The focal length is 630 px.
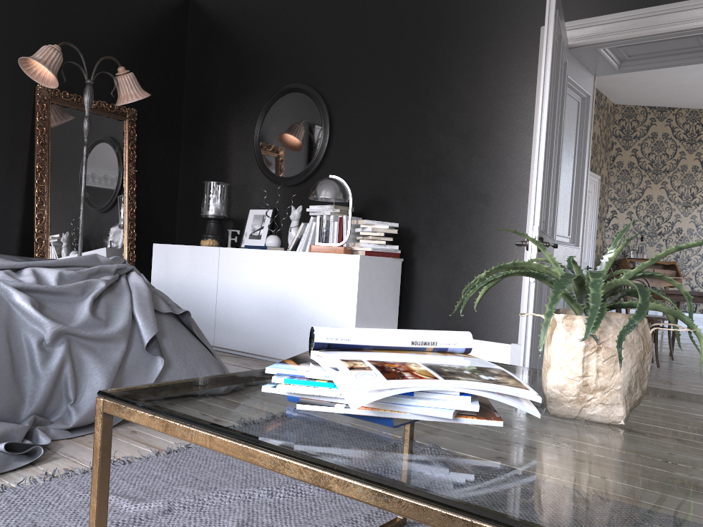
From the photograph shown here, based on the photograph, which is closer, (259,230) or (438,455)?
(438,455)

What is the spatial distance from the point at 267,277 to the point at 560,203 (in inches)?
89.5

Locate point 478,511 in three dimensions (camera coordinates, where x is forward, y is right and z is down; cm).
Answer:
(69, 14, 27)

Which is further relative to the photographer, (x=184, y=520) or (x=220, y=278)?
(x=220, y=278)

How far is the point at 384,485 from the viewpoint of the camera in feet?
2.50

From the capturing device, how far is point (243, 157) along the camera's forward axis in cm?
616

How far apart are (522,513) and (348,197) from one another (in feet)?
13.5

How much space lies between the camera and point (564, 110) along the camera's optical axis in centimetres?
432

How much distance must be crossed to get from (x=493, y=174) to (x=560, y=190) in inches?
19.3

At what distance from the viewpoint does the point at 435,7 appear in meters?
4.94

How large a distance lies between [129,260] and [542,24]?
165 inches

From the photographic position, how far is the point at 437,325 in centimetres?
481

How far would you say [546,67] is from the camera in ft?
10.9

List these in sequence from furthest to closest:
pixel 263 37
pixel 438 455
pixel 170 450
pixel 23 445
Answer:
pixel 263 37
pixel 170 450
pixel 23 445
pixel 438 455

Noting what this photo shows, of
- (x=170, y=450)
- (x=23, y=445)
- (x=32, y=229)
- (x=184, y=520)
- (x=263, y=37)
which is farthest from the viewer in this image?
(x=263, y=37)

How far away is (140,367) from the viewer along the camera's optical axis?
3100 mm

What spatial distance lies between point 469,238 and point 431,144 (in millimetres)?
803

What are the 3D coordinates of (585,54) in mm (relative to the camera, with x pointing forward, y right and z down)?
(4417, 1614, -1438)

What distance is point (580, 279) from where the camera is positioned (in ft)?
3.71

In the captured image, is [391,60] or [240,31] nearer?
[391,60]

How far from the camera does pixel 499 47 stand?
181 inches

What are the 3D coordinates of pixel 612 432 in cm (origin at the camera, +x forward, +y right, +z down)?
(108, 45, 29)

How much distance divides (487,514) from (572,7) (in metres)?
4.34
